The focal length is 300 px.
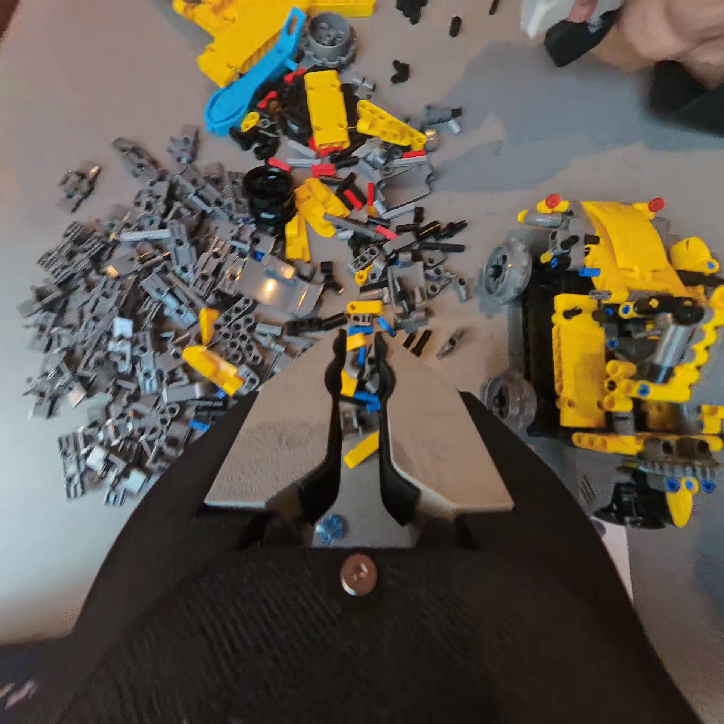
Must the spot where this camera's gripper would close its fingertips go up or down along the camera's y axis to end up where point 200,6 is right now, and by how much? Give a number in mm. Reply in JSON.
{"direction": "up", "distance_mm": 225}

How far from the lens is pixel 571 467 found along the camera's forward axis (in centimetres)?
16.8

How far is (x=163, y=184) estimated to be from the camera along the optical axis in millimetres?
199

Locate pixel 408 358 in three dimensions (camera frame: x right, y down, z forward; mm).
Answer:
(17, -1, 111)

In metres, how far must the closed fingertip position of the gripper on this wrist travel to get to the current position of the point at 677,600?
0.257

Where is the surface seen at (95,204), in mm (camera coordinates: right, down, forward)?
(-184, -108, 210)

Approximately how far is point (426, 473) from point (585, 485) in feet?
0.465

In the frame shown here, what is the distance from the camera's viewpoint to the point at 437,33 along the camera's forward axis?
234 millimetres

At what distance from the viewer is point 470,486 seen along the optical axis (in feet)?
0.221

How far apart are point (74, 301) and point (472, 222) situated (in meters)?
0.274

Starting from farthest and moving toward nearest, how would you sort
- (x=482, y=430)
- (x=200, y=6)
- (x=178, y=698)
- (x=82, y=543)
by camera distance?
(x=200, y=6) → (x=82, y=543) → (x=482, y=430) → (x=178, y=698)

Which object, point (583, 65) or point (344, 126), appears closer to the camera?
point (344, 126)

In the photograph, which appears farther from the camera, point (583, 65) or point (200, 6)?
point (583, 65)

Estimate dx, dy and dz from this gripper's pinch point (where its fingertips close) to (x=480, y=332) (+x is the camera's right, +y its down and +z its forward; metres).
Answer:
(0.081, -0.005, 0.054)

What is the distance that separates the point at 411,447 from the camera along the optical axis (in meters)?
0.077

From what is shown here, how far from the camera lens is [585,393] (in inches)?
6.40

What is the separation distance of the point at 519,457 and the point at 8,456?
0.929 feet

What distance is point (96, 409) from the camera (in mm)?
190

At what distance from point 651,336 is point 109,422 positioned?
0.995 feet

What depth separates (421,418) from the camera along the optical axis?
85 mm

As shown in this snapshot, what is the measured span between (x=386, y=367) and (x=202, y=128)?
0.784 feet

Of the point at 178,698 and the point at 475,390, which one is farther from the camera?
the point at 475,390

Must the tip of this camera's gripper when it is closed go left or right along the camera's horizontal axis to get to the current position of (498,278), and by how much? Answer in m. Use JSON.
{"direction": "right", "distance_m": 0.086}

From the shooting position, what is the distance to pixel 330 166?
213 mm

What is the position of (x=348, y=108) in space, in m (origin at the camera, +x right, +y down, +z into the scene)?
(-0.009, -0.182, 0.219)

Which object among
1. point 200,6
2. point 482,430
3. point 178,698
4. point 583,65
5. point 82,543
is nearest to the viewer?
point 178,698

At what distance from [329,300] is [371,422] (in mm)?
86
